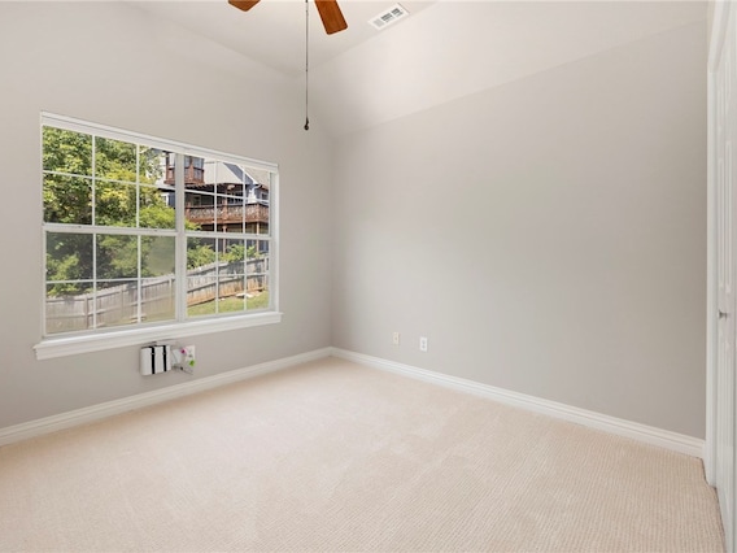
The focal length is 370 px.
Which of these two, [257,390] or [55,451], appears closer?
[55,451]

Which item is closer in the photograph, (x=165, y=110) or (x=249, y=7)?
(x=249, y=7)

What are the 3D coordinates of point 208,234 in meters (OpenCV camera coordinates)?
(-1.47, -0.39, 3.38)

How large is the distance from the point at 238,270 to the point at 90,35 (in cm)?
207

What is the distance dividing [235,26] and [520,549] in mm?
3782

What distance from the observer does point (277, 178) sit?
3.85 metres

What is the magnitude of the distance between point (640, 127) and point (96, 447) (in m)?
3.99

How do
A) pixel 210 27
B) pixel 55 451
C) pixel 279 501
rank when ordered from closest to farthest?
pixel 279 501 → pixel 55 451 → pixel 210 27

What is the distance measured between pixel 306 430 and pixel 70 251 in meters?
2.09

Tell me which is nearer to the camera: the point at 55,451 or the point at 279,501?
the point at 279,501

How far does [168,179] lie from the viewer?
3.12m

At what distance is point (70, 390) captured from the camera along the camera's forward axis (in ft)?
8.35

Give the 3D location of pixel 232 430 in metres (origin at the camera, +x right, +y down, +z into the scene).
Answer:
(-0.93, 1.06, 2.54)

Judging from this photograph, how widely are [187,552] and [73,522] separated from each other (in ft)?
1.98

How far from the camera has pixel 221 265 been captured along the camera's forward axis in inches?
140

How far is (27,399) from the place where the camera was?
2.37 m

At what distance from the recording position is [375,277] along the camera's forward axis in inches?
158

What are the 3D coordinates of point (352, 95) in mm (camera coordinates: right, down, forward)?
(-165, -1802, 3720)

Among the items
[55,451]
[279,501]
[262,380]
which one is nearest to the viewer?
[279,501]

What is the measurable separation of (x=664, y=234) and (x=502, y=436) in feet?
5.43

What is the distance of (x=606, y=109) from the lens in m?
2.58

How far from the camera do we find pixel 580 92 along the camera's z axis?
2.68m

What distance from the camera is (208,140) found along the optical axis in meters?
3.24
